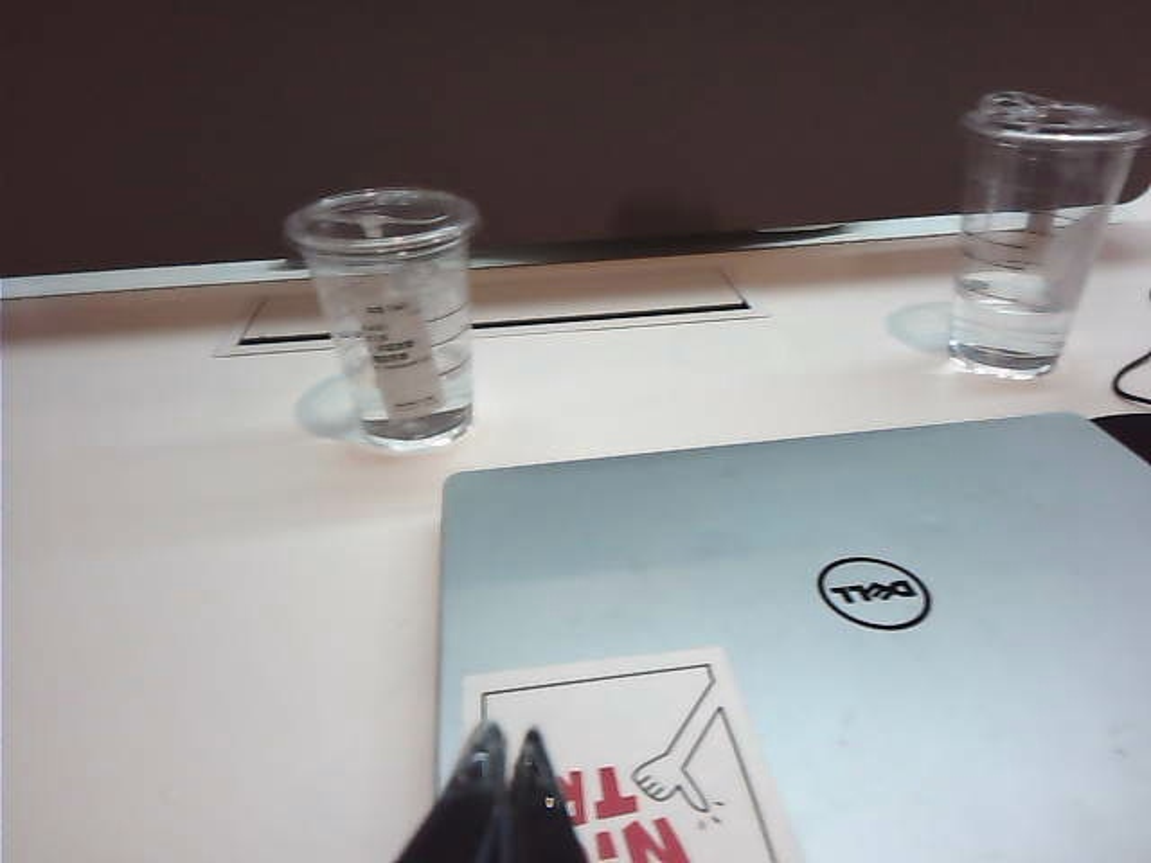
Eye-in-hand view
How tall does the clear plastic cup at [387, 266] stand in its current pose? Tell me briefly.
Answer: The clear plastic cup at [387, 266] stands 12.2cm high.
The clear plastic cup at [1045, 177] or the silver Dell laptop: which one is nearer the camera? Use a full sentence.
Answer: Comparing the clear plastic cup at [1045, 177] with the silver Dell laptop, the nearer to the camera is the silver Dell laptop.
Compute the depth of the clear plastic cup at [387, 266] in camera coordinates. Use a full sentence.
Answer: The scene depth at the clear plastic cup at [387, 266] is 39.0cm.
